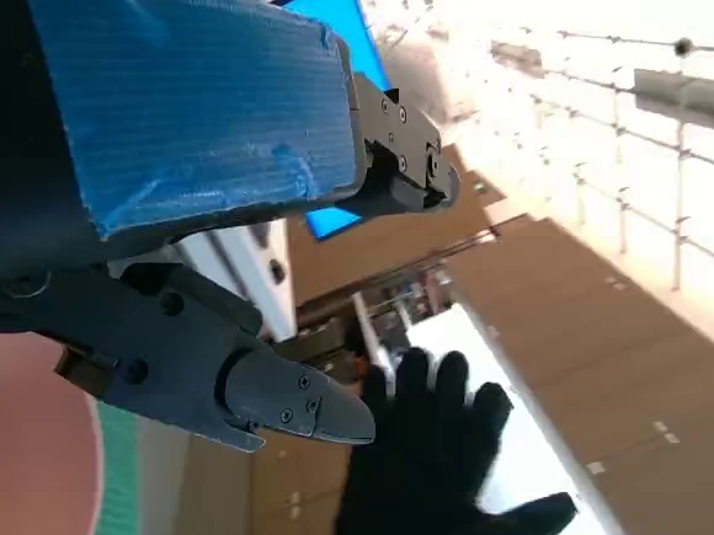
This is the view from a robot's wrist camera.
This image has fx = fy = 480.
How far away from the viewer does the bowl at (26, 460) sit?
0.28 metres

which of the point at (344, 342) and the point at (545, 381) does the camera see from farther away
the point at (344, 342)

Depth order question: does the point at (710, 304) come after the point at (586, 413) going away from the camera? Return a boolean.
true

